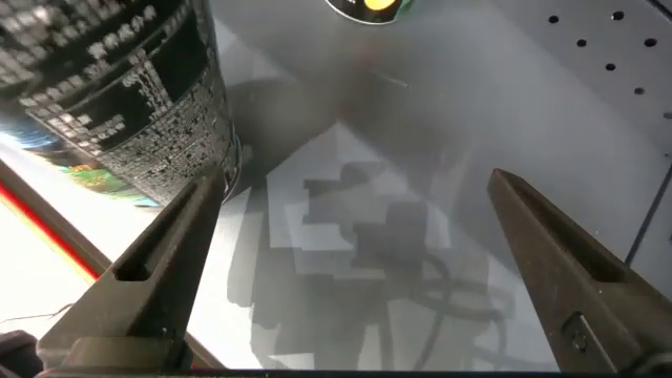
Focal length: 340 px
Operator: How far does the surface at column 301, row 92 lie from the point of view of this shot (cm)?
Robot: 20.8cm
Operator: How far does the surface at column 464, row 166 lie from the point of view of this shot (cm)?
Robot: 21.7cm
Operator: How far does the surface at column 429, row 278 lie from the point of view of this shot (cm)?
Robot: 19.2cm
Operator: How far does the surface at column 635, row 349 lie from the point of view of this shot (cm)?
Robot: 6.3cm
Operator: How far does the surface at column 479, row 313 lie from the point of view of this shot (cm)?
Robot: 19.2cm
